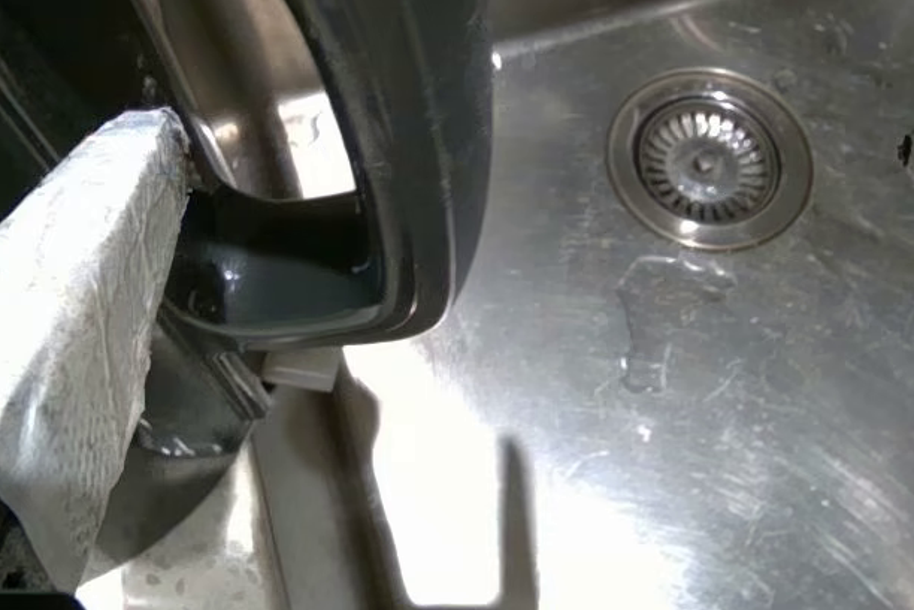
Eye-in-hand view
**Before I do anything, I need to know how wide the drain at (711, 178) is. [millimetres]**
117 mm.

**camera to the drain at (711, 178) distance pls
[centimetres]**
56.3 cm.

